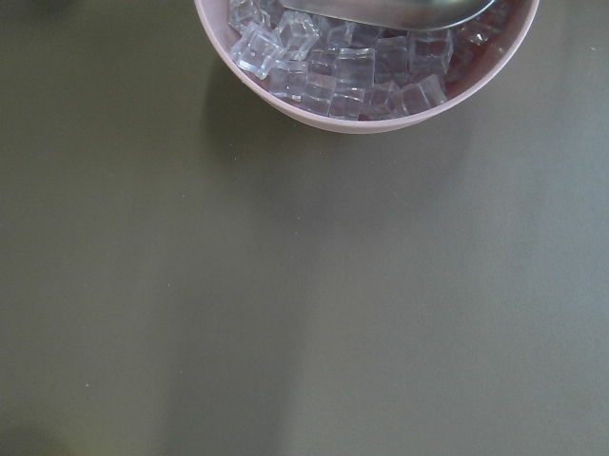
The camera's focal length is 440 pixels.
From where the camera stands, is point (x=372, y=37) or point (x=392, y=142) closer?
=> Point (x=372, y=37)
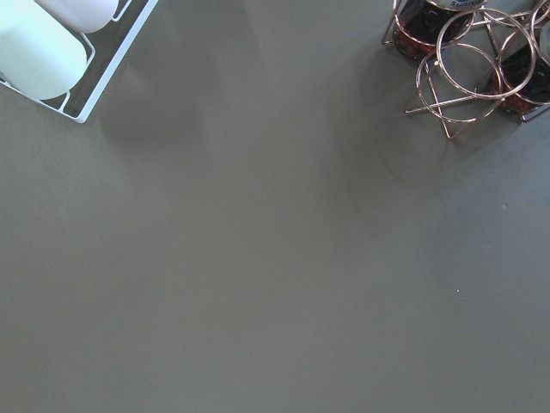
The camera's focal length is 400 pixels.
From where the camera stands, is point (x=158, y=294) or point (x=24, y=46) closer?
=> Point (x=24, y=46)
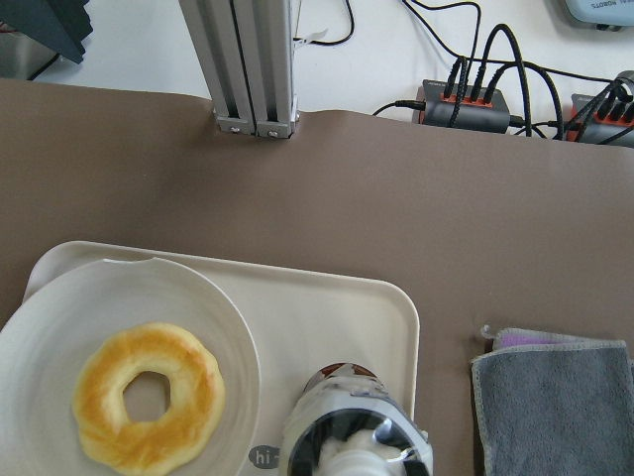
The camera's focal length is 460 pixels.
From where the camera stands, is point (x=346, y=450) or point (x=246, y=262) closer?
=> Point (x=346, y=450)
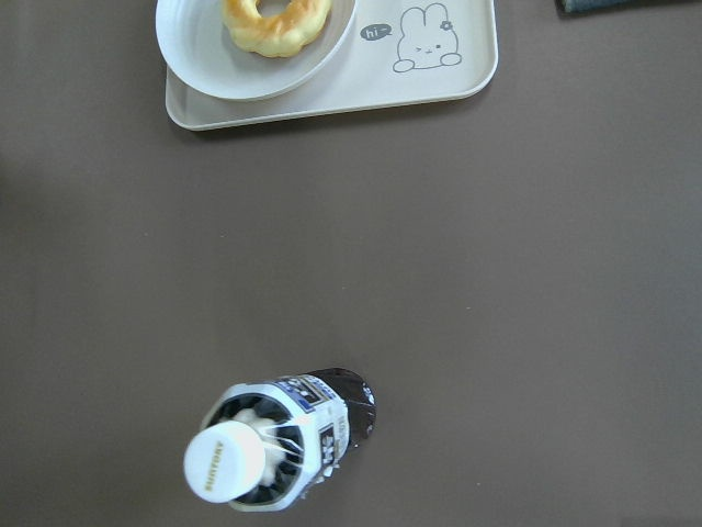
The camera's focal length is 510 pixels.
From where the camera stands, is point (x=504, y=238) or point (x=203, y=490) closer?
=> Point (x=203, y=490)
